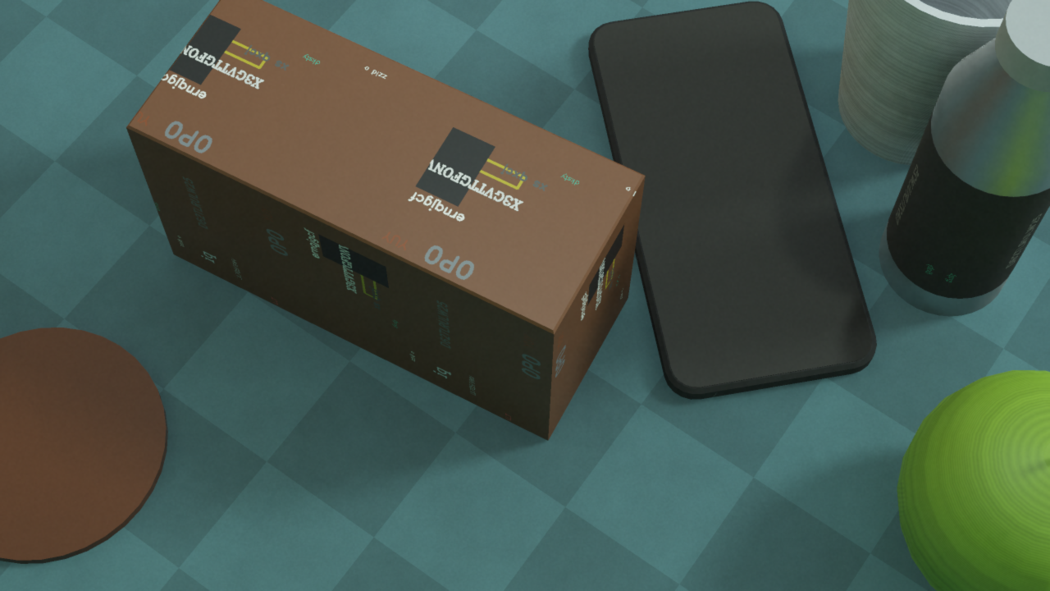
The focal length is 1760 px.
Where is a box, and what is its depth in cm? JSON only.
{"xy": [390, 208], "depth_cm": 55.7}
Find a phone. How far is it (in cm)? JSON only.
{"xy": [730, 202], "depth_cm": 65.4}
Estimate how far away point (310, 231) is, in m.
0.567
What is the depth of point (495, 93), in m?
0.684
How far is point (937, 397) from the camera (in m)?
0.630
